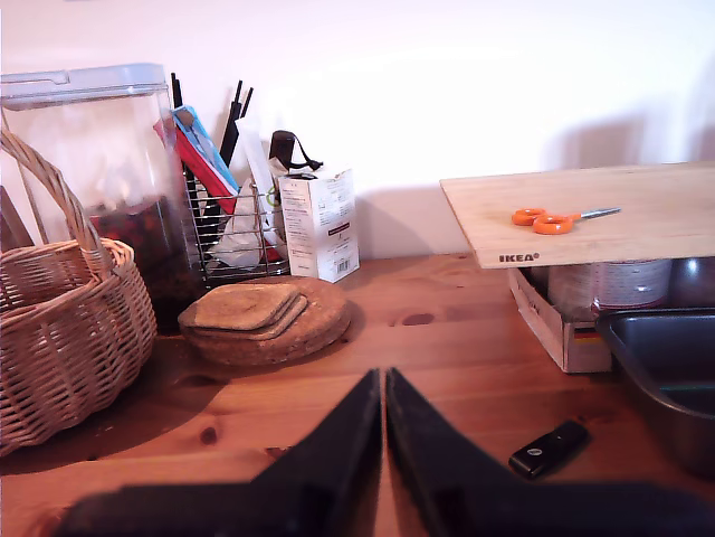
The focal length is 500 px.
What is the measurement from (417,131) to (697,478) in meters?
0.552

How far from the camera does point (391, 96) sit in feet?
2.359

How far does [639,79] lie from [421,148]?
31.0 centimetres

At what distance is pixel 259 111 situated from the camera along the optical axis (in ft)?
2.392

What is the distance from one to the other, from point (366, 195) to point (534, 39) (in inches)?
12.26

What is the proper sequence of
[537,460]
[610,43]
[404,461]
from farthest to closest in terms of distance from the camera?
[610,43] > [537,460] > [404,461]

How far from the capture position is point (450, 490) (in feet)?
0.225

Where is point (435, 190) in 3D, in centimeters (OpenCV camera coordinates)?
(9.9, -13.5, 77.0)

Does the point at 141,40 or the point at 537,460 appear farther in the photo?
the point at 141,40

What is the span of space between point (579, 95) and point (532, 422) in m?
0.510

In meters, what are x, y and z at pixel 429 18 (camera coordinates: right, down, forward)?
(0.079, -0.348, 0.679)

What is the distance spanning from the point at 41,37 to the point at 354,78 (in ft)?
1.427

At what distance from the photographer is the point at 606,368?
455 millimetres

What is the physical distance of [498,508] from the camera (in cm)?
5.4

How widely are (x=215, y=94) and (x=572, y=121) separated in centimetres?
51.1

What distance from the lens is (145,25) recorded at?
690 millimetres

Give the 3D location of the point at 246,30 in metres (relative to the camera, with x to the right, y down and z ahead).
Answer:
(-0.168, -0.337, 0.690)

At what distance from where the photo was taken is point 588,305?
458mm

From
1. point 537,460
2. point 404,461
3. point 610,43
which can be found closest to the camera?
point 404,461

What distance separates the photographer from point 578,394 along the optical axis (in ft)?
1.412

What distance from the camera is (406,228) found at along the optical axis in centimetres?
79.4

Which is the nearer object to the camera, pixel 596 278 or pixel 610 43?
pixel 596 278

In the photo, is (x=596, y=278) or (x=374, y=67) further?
(x=374, y=67)
